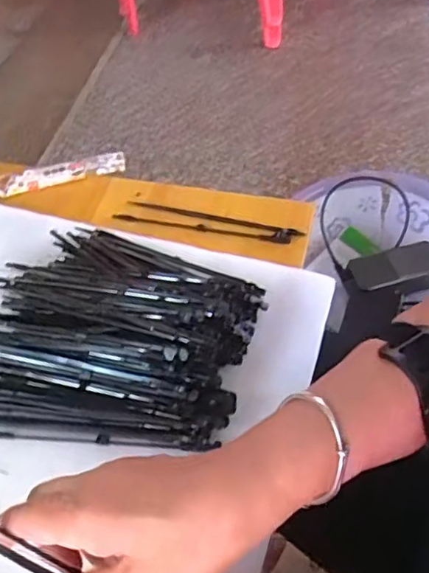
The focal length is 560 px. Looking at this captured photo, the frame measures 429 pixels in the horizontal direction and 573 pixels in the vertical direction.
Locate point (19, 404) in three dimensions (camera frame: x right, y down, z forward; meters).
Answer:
(-0.147, 0.089, 0.421)

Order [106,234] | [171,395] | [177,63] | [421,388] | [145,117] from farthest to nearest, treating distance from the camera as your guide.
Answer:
[177,63] → [145,117] → [106,234] → [171,395] → [421,388]

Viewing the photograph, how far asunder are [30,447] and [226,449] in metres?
0.186

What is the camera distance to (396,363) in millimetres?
307

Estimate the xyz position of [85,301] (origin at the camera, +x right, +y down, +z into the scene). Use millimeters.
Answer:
(-99, 11, 427)

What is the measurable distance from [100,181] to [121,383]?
0.837 ft

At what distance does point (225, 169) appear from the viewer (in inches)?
50.59

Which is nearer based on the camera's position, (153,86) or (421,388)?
(421,388)

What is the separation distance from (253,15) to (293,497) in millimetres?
1613

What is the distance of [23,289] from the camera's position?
0.454 m

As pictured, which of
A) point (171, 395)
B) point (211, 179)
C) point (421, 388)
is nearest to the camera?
point (421, 388)

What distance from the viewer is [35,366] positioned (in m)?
0.421

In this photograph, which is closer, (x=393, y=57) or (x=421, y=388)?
(x=421, y=388)

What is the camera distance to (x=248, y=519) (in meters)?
0.257

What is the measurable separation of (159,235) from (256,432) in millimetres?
272

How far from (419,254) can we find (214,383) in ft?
1.598

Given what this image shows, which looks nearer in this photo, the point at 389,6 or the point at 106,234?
the point at 106,234

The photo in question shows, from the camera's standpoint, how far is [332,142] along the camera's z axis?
1.300 m

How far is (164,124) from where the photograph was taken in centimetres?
138.5

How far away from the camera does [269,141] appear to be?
1.316 meters

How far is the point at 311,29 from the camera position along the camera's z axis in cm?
159.0

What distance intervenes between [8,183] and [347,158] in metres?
0.886

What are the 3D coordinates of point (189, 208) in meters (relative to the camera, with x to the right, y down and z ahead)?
(-0.025, -0.077, 0.546)
